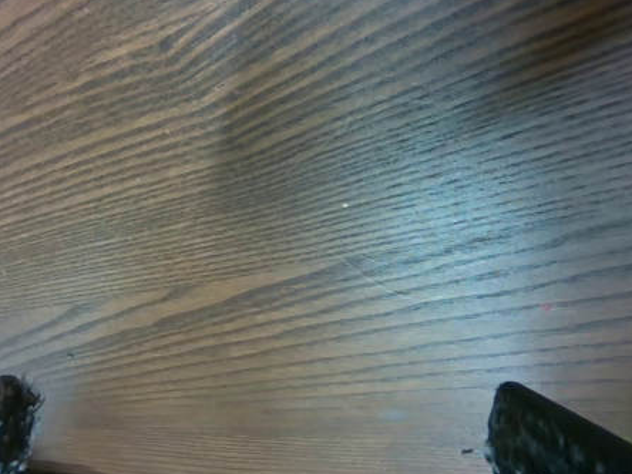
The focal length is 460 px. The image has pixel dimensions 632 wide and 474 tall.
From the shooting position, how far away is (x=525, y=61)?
0.114 metres

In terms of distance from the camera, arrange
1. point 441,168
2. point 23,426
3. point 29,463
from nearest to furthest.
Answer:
point 23,426 → point 441,168 → point 29,463

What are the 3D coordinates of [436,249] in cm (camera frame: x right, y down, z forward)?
(3.9, 0.4, 15.6)

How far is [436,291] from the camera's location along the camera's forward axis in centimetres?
16.7

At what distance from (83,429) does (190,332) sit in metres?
0.200

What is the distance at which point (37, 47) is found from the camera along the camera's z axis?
0.142 m

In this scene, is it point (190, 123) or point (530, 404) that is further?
point (190, 123)

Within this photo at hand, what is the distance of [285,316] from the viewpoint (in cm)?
19.6

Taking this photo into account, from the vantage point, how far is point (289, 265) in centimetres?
17.6

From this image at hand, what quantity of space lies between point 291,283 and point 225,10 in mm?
101

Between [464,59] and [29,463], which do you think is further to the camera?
[29,463]

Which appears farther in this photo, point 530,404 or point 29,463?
point 29,463

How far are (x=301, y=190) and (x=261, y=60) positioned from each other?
4.3 centimetres

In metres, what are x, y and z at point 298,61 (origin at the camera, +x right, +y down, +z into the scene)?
(-0.005, -0.048, 0.126)

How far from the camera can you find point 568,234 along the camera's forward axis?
0.141m

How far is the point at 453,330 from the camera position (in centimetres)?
17.7

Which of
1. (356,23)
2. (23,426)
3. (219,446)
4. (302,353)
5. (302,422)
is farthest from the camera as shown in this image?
(219,446)

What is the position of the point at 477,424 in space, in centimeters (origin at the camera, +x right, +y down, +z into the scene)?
(7.0, 8.2, 21.0)

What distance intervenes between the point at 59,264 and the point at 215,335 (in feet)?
0.278

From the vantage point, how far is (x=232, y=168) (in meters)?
0.154

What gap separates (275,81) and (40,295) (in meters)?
0.190

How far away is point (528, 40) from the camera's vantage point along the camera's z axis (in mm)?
112

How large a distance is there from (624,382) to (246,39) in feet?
0.561
